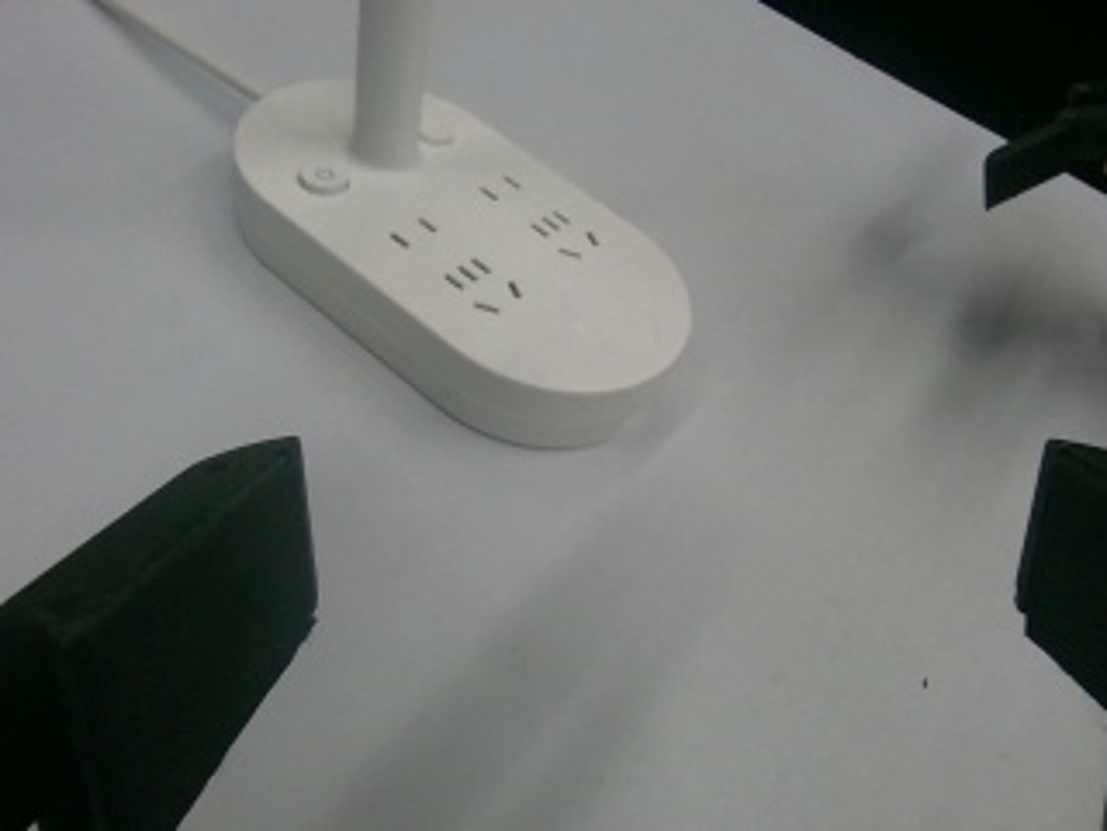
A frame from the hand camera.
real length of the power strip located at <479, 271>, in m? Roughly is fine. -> Approximately 0.17 metres.
